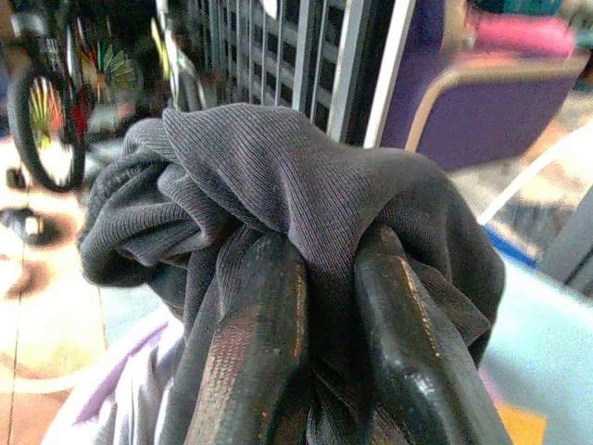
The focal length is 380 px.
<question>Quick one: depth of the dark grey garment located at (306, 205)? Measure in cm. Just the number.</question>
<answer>7.5</answer>
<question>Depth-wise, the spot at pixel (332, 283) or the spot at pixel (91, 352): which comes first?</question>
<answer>spot at pixel (332, 283)</answer>
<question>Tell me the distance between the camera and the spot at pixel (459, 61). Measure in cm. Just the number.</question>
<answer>103.0</answer>
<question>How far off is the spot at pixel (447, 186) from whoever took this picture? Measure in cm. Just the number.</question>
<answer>11.3</answer>
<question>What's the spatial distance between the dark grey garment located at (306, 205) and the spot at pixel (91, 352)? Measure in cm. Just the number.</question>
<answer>92.0</answer>
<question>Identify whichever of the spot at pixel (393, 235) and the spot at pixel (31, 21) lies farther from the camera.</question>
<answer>spot at pixel (31, 21)</answer>
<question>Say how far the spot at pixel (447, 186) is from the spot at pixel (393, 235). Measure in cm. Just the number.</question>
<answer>4.0</answer>
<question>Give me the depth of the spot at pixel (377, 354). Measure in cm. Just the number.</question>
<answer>6.0</answer>
